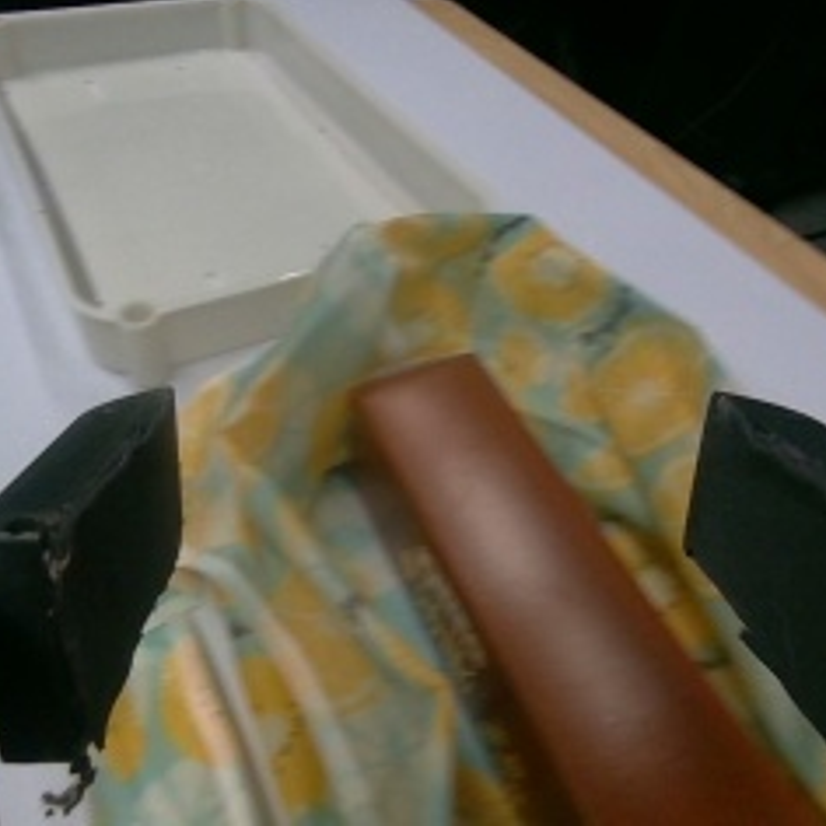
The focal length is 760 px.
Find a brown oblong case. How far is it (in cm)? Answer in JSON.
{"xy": [547, 600], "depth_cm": 20.8}
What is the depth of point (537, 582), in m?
0.21
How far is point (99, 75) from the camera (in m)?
0.52
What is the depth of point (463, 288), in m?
0.31
